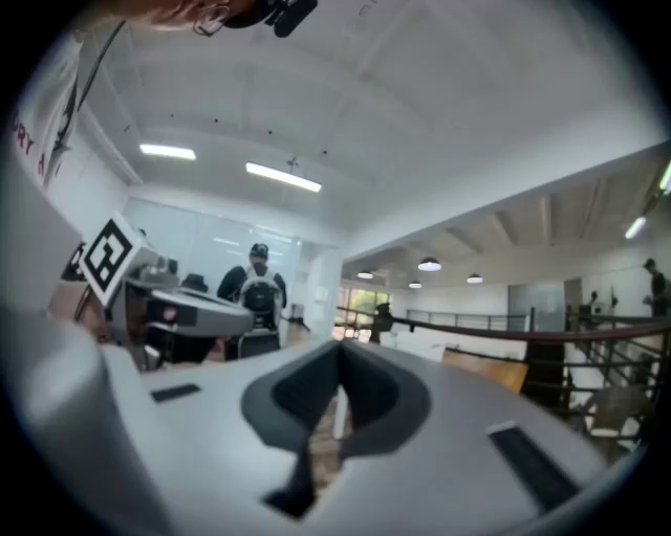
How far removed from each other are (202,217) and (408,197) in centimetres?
401.4

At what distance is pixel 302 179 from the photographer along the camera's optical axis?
2253mm

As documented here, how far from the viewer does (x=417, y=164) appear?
6.926 ft

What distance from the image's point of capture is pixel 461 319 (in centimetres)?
590.0

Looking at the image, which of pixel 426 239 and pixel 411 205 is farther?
pixel 426 239

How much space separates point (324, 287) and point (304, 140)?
130.32 inches

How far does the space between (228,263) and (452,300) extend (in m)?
8.655

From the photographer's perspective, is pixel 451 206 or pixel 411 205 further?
pixel 411 205

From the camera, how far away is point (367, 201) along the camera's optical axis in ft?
11.254

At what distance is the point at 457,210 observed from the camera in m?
1.444

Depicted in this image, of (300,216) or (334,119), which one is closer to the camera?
(334,119)

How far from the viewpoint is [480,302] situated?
5.274 meters

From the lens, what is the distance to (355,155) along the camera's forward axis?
2.669 m

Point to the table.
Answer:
[488, 370]

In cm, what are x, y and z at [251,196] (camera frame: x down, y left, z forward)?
(-155.5, 205.0, 317.8)

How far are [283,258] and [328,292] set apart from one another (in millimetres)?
1333

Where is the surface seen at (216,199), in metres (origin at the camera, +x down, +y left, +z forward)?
(-1.449, 2.780, 2.858)

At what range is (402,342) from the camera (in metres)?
0.803
